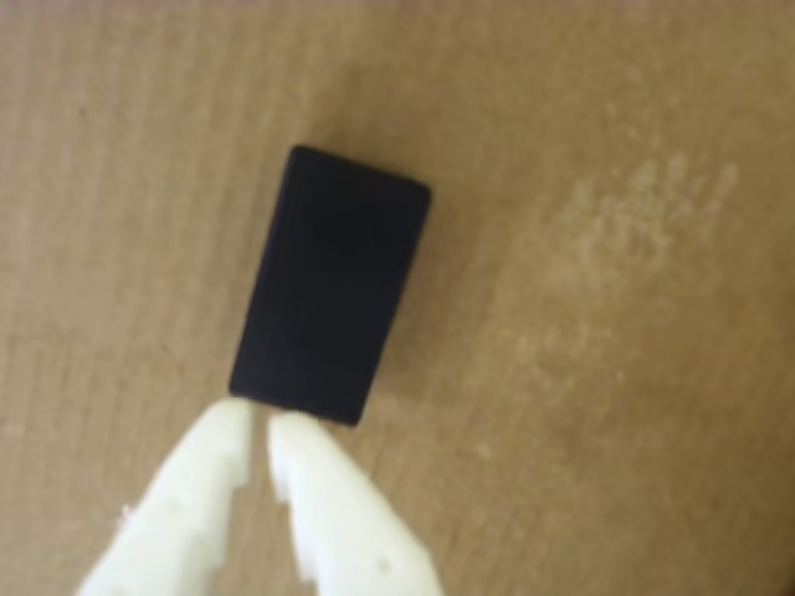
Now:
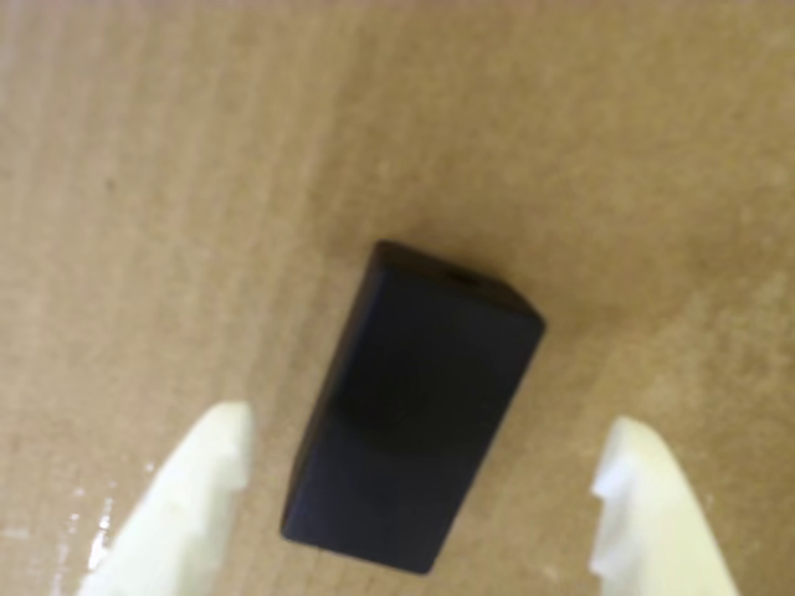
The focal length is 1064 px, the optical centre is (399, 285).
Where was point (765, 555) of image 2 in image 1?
[685, 437]
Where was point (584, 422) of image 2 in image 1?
[499, 307]
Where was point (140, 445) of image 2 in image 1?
[118, 340]
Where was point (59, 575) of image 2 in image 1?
[55, 472]
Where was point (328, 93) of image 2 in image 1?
[252, 28]
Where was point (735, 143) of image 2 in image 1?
[591, 49]
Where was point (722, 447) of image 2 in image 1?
[626, 328]
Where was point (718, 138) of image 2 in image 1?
[576, 46]
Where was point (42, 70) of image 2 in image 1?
[23, 21]
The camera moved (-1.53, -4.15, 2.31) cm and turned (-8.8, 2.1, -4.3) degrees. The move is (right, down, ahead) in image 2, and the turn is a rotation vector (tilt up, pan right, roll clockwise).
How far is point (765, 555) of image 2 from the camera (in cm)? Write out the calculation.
Match in image 1: (685, 437)
Lens distortion: small
Without the rotation = (685, 437) rotated by (8.8, -2.1, 4.3) degrees = (635, 291)
Parallax in y = 291 − 555 = -264 px
Pixels from centre = 291 − 285 = 6 px
Depth = (focal length × move down − pixels from centre × move ahead) / parallax = (1064 × (-4.15) − 6 × 2.31) / (-264) = (-4415.6 − 13.86) / (-264) = -4429.46 / (-264) = 16.8 cm
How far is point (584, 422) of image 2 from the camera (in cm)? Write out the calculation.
Match in image 1: (499, 307)
Lens distortion: small
Without the rotation = (499, 307) rotated by (8.8, -2.1, 4.3) degrees = (465, 149)
Parallax in y = 149 − 422 = -273 px
Pixels from centre = 149 − 285 = -136 px
Depth = (focal length × move down − pixels from centre × move ahead) / parallax = (1064 × (-4.15) − (-136) × 2.31) / (-273) = (-4415.6 − (-314.16)) / (-273) = -4101.44 / (-273) = 15.0 cm
